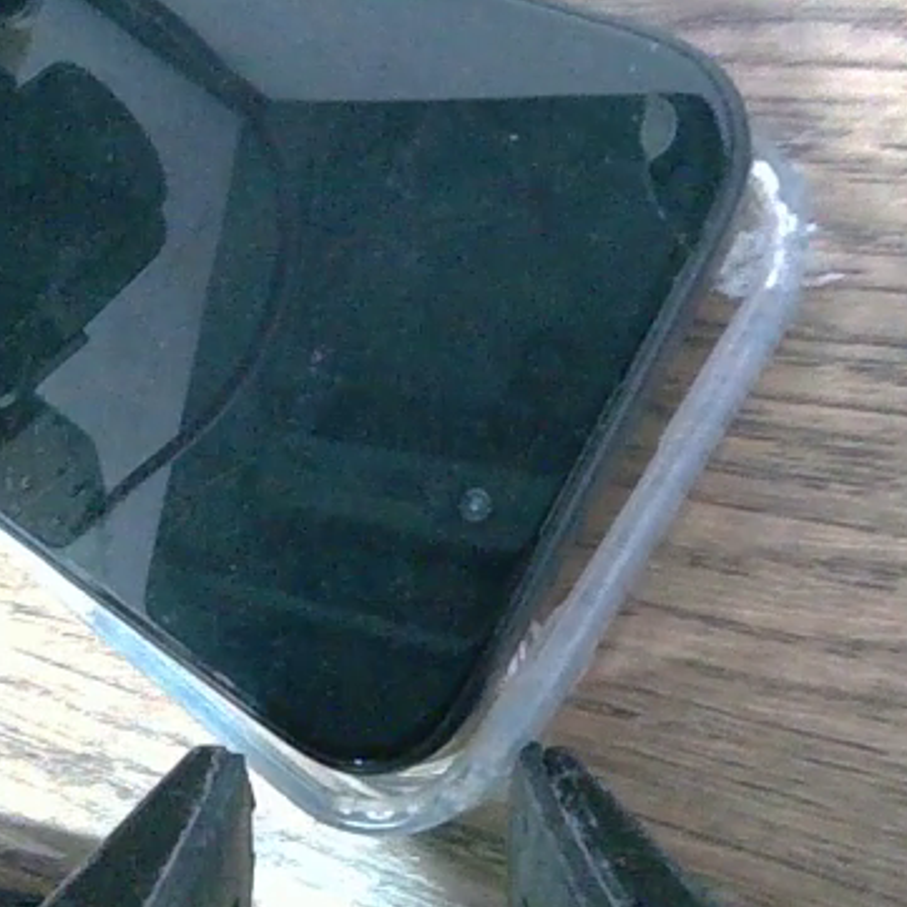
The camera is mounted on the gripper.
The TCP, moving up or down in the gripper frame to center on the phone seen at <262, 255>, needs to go 0.048 m up.
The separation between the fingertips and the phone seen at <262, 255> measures 0.055 m.
